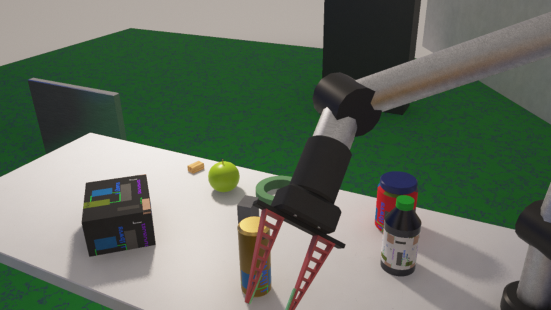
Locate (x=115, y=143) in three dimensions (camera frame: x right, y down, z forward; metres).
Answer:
(-0.457, -0.032, 1.406)

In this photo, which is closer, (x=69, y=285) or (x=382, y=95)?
(x=382, y=95)

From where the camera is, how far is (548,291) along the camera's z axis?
73.8 cm

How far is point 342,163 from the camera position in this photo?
63.1 centimetres

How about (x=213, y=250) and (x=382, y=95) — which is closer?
(x=382, y=95)

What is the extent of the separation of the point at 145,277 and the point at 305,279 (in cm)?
40.1

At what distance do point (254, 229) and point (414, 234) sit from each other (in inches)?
10.88

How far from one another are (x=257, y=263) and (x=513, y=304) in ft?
1.324

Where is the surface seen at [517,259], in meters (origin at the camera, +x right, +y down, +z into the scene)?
(0.451, 0.194, 0.918)

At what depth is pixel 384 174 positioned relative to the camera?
986 millimetres

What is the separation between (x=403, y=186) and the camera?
0.945 m

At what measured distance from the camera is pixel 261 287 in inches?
32.52

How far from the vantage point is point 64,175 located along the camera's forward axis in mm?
1240

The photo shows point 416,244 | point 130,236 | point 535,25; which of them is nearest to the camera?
point 535,25

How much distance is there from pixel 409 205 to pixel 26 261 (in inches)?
28.23

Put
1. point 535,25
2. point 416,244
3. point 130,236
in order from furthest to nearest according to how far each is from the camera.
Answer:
point 130,236, point 416,244, point 535,25

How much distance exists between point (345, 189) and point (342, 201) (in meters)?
1.742

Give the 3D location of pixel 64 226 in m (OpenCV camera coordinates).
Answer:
(-0.444, 0.150, 1.040)

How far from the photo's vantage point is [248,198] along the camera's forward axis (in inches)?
40.92

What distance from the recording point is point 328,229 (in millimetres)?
608

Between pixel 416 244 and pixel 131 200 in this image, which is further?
pixel 131 200

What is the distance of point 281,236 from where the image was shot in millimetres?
994

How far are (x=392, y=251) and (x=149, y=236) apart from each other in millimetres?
462
